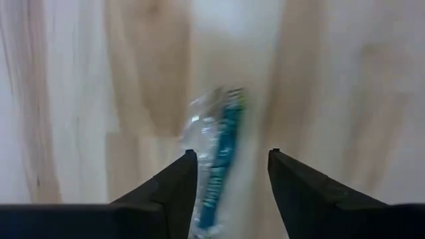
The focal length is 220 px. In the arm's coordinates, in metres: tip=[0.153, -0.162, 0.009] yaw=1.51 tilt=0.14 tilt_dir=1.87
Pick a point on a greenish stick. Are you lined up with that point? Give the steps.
Greenish stick: at (218, 159)
Where the gripper would land: (227, 144)
Gap right in the image ≈ -0.005 m
Gap up in the image ≈ -0.010 m
Image right, in the arm's axes = (cos(yaw), sin(yaw)) = (cos(1.51), sin(1.51)) = (0.061, 0.998)
Image up, in the arm's axes = (-sin(yaw), cos(yaw)) = (-0.998, 0.061)
Move = gap right * image right + gap up * image up = -0.005 * (0.061, 0.998) + (-0.010) * (-0.998, 0.061) = (0.010, -0.006) m
Goal = tip + move = (0.153, -0.162) + (0.010, -0.006) = (0.163, -0.168) m
Length of the move = sqrt(0.010^2 + (-0.006)^2) = 0.012 m
Lined up (within 0.02 m)? 0.012 < 0.02, so yes
